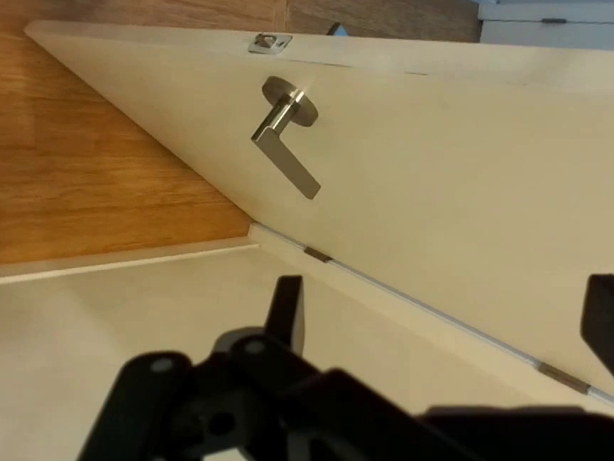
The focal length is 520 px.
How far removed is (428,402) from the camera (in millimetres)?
890

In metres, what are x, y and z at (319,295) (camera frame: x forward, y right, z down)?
(1.280, 0.031, 0.161)

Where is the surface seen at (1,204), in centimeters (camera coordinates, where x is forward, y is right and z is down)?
(121.4, -67.8, -5.8)

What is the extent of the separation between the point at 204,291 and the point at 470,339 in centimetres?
62.4

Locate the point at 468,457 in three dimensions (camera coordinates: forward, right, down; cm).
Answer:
(7.3, 2.3, 3.3)

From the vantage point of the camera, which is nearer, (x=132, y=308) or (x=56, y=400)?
(x=56, y=400)

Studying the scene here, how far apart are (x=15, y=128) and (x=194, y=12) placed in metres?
0.514

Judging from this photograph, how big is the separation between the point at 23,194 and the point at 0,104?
0.659 ft

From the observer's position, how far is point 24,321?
1.062 metres

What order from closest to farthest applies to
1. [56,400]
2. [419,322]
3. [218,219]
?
[56,400]
[419,322]
[218,219]

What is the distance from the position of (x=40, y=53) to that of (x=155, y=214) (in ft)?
1.504

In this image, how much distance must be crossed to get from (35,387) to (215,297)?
43.9 centimetres

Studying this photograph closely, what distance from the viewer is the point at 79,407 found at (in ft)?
2.713

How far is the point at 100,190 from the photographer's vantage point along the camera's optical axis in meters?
1.331

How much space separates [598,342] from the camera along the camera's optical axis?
142 millimetres

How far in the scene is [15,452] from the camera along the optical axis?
2.390 ft

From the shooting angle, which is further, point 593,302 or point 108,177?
point 108,177

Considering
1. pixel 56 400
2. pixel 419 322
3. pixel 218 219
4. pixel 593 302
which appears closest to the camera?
pixel 593 302

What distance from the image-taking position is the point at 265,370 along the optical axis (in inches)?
4.27

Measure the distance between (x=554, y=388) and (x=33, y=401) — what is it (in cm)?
86.3

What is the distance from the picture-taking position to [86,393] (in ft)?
2.817

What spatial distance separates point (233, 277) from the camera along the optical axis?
1.352m
